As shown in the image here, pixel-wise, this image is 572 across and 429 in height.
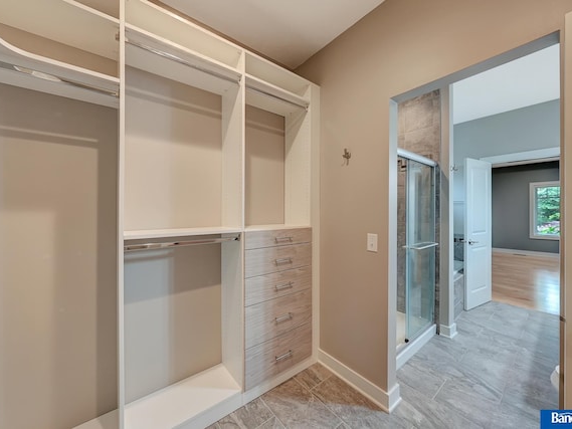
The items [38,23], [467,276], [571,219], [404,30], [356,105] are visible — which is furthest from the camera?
[467,276]

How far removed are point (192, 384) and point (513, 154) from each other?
224 inches

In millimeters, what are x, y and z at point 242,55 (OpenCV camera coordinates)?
(-290, -1082, 1615)

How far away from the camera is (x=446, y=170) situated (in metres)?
2.64

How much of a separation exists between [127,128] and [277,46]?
1435 mm

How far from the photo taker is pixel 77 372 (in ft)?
4.66

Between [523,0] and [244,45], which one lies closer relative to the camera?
[523,0]

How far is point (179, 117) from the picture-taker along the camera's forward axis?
1728mm

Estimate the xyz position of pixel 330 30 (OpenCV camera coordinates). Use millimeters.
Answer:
(361, -1480, 1885)

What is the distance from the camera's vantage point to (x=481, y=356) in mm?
2206

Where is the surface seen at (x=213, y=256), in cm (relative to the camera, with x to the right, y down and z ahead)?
(-57, 33, 188)

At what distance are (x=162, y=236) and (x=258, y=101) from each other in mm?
1315

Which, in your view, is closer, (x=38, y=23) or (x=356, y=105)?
(x=38, y=23)

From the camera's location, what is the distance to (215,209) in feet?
6.24

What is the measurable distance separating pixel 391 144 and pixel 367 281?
1.02 m

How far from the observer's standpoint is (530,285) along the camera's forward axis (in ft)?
13.8

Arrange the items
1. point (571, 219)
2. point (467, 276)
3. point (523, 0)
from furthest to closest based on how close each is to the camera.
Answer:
1. point (467, 276)
2. point (523, 0)
3. point (571, 219)

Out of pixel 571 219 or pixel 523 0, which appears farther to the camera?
pixel 523 0

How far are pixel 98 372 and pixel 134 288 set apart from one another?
0.51 meters

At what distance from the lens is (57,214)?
1360 millimetres

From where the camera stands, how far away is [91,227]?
1447 millimetres

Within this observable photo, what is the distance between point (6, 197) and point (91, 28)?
3.19 feet

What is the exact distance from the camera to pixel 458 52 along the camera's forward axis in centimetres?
126
